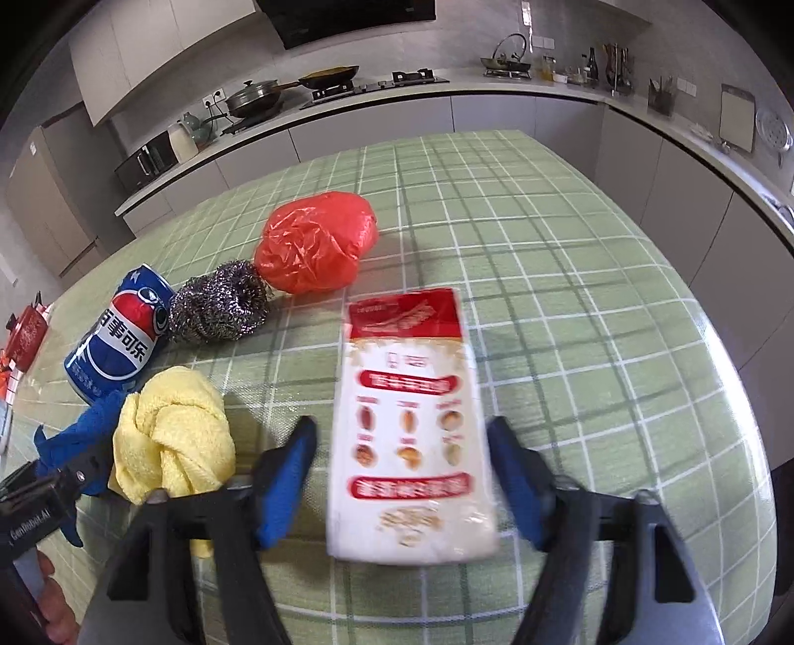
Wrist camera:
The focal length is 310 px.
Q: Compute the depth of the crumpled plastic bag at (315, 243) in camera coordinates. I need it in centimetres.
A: The crumpled plastic bag at (315, 243) is at a depth of 15.0 cm.
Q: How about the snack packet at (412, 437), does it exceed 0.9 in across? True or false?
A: true
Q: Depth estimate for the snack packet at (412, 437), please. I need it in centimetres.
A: In this image, the depth of the snack packet at (412, 437) is roughly 9.2 cm.
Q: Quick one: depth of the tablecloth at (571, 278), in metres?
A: Looking through the camera, the tablecloth at (571, 278) is about 0.161 m away.
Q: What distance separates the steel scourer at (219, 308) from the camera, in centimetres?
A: The steel scourer at (219, 308) has a depth from the camera of 14.4 cm.
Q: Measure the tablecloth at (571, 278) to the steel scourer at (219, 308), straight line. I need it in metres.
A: The direct distance between the tablecloth at (571, 278) and the steel scourer at (219, 308) works out to 0.204 m.
